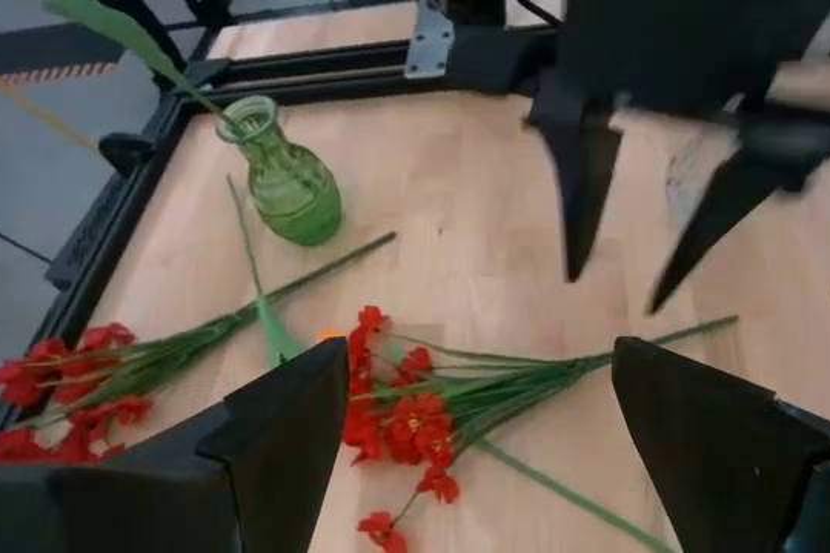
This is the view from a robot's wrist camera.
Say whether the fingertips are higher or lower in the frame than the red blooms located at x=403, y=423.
higher
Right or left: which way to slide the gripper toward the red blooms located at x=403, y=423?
left
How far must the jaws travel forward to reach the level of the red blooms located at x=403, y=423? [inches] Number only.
6.9
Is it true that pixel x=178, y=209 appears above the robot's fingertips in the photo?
yes
